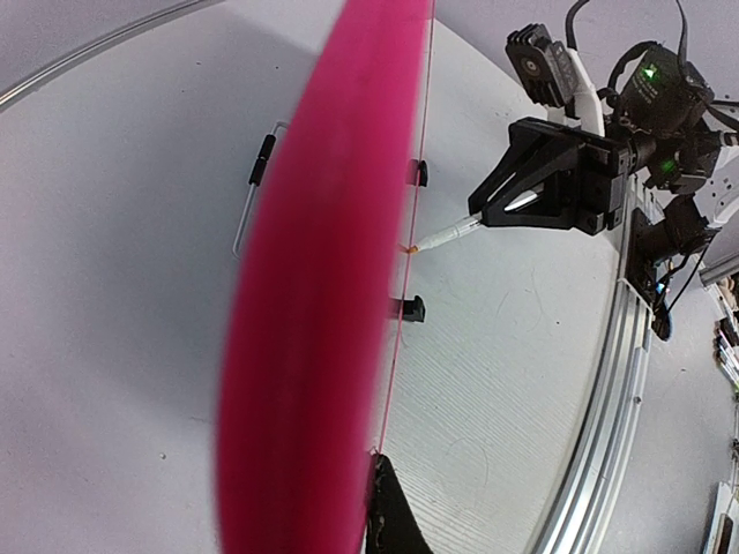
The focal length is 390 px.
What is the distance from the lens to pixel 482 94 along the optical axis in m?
0.568

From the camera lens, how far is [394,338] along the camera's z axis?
1.110 feet

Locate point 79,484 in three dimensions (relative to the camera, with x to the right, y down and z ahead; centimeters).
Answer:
(-19.8, 15.1, 19.9)

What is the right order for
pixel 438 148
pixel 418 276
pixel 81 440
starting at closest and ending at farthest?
1. pixel 81 440
2. pixel 418 276
3. pixel 438 148

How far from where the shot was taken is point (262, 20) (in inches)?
17.99

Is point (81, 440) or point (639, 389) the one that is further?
point (639, 389)

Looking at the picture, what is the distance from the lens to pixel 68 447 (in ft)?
0.677

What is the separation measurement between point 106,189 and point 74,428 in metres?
0.200

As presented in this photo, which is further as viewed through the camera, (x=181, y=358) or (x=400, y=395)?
(x=400, y=395)

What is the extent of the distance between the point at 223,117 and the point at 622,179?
1.194 feet

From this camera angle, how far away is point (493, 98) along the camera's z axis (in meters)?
0.578

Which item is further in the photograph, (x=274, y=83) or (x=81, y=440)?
(x=274, y=83)

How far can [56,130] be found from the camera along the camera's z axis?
0.949 feet

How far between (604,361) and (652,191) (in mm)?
490

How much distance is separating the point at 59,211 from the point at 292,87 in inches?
11.22

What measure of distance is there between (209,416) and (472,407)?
229mm

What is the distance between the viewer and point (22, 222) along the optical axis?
9.80 inches

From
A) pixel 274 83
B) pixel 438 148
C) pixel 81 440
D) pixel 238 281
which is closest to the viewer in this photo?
pixel 81 440

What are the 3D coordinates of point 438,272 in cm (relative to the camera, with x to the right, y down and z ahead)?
(7.8, 0.3, 38.5)

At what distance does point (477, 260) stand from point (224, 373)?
280mm

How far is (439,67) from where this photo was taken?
555 mm

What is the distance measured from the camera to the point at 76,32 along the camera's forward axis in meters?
0.334

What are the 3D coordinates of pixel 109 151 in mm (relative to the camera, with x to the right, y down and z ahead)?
(-234, -110, 304)
